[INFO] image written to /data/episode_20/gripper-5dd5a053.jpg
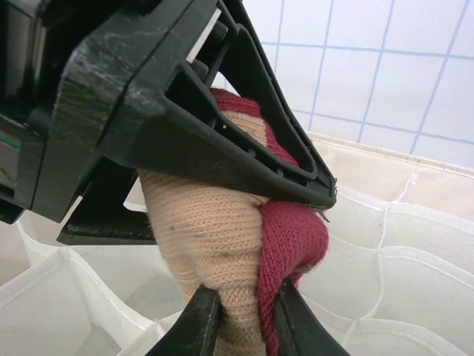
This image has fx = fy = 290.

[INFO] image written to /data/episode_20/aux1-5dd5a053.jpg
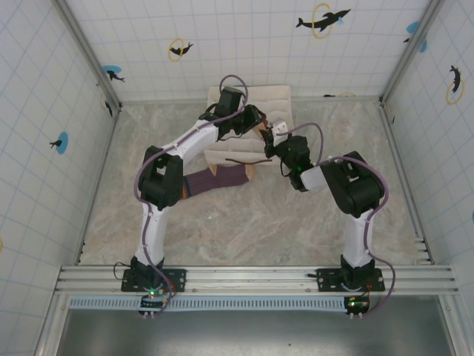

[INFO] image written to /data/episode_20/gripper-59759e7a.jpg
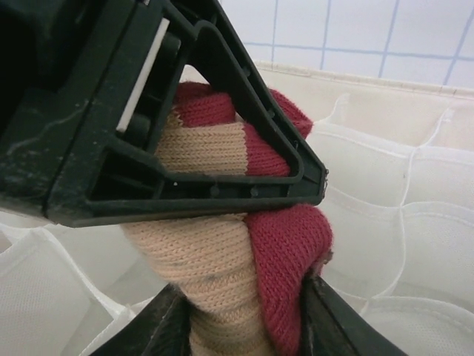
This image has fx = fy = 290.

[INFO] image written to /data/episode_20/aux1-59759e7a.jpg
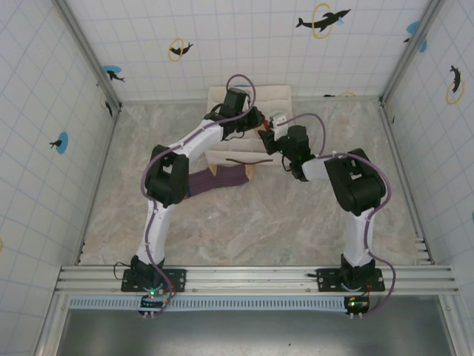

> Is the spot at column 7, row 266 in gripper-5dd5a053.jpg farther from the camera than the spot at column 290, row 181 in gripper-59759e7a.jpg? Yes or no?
Yes.
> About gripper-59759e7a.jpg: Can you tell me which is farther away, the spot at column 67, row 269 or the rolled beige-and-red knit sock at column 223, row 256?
The spot at column 67, row 269.
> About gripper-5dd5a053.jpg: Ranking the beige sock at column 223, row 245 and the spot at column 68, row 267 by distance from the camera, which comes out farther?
The spot at column 68, row 267.
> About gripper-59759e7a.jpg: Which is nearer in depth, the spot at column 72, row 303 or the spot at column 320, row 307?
The spot at column 320, row 307.
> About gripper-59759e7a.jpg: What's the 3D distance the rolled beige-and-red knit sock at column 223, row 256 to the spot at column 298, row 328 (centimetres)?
Around 3.2 centimeters.
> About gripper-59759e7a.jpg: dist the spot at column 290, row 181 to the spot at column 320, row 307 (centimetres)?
Around 3.4 centimeters.
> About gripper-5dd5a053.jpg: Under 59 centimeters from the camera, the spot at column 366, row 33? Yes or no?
Yes.
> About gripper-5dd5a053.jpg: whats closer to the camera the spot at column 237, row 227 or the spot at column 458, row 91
The spot at column 237, row 227.
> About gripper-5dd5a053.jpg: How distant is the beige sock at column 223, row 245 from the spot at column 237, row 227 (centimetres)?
Around 0.6 centimeters.
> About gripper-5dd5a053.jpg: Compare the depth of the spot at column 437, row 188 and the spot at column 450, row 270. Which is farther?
The spot at column 437, row 188.
